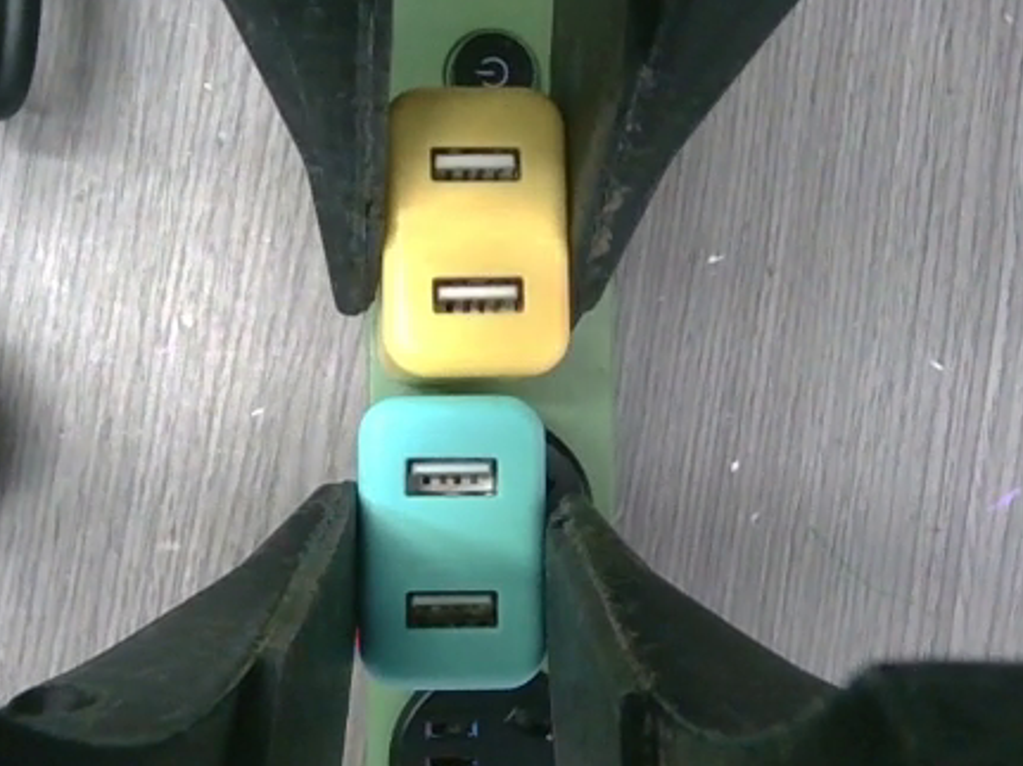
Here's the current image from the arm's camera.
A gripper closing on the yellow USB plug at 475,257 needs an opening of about 0.024 meters.
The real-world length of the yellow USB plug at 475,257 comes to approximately 0.040 meters.
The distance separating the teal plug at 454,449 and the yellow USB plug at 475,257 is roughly 0.026 meters.
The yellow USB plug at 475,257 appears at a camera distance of 0.139 meters.
